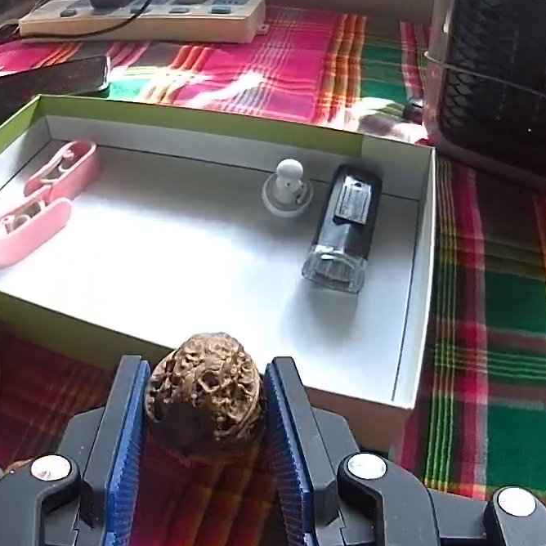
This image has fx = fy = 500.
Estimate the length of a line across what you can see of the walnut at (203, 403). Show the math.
Actual size ≈ 2.9 cm
Edge pixels: (203, 333), (203, 459)
Apparent size = 459 - 333 = 126 px
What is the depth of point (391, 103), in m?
0.34
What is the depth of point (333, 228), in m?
0.21
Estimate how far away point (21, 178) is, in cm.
29.7
